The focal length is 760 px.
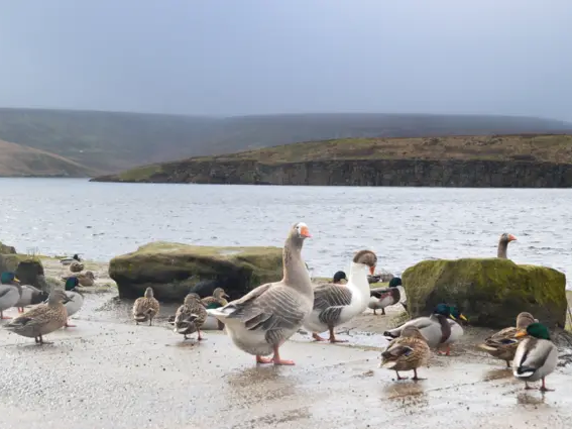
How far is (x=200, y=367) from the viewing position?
11.0m

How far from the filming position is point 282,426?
799cm

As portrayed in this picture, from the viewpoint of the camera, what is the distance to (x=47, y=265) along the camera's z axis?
28974 mm

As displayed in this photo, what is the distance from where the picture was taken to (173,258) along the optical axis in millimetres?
19590

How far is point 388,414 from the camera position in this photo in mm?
8487

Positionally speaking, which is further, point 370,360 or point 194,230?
point 194,230

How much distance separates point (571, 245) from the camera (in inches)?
1804

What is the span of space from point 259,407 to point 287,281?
296cm

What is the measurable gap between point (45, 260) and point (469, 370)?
24.0m

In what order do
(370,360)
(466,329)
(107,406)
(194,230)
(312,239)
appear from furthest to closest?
(194,230), (312,239), (466,329), (370,360), (107,406)

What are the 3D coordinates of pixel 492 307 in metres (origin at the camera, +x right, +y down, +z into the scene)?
(3.98, 1.79, 14.64)

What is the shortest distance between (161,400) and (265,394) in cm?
125

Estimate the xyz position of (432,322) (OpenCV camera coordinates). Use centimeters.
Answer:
(240, 177, 1252)

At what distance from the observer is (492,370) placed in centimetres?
1105

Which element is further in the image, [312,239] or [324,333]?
[312,239]

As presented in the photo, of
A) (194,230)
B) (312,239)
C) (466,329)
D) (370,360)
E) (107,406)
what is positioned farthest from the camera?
(194,230)

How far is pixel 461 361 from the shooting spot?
11786 millimetres

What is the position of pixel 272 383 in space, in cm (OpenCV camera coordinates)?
(-17, 220, 999)

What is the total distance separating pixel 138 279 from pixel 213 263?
1963 millimetres

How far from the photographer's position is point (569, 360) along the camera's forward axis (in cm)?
1183

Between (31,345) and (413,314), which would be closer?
(31,345)

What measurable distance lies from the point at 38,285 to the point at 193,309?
8.07m

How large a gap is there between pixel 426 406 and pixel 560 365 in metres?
3.68
